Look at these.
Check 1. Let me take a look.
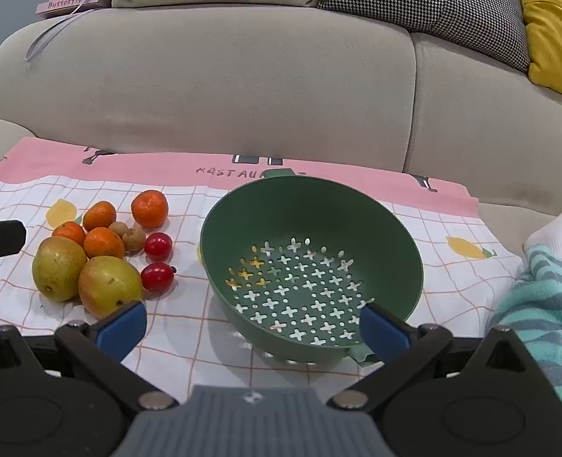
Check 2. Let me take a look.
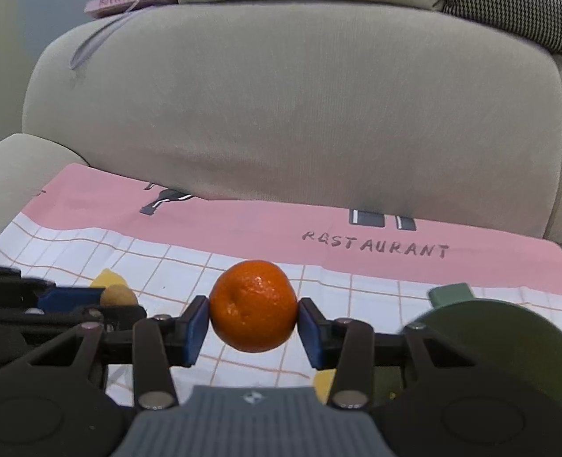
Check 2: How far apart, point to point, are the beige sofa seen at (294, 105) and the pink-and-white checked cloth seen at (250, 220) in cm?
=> Roughly 15.5 centimeters
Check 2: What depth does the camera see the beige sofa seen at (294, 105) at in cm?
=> Roughly 39.8 centimeters
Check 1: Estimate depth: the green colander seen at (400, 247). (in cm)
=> Roughly 30.8 centimeters
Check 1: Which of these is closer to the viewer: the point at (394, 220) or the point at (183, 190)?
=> The point at (394, 220)
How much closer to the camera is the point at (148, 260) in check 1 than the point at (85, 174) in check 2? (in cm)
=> 12.0 centimeters
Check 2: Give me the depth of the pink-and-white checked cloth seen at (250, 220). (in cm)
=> Roughly 39.3 centimeters
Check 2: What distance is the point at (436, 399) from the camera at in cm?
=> Roughly 5.5 centimeters
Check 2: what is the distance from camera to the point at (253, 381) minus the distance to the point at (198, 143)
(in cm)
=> Roughly -20.9 centimeters
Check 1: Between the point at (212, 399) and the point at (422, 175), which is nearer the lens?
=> The point at (212, 399)
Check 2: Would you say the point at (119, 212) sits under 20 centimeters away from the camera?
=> Nope
